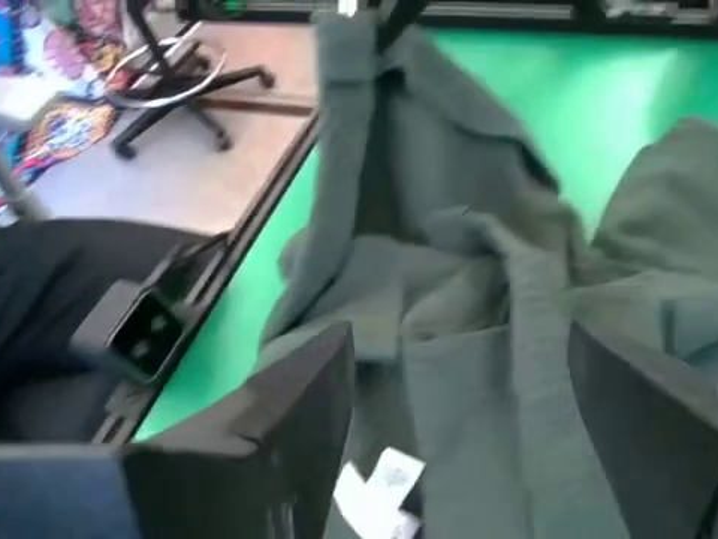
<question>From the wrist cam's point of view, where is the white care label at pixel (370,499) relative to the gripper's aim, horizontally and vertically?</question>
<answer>left 3.3 centimeters and down 13.6 centimeters</answer>
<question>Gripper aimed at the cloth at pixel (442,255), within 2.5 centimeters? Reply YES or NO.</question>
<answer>NO</answer>
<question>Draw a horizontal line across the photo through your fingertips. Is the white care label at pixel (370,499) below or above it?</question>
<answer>below</answer>
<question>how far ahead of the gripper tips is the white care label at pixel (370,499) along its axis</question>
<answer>around 9.1 centimeters</answer>
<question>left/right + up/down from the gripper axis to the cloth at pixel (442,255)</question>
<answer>right 0.5 centimeters and down 3.8 centimeters</answer>
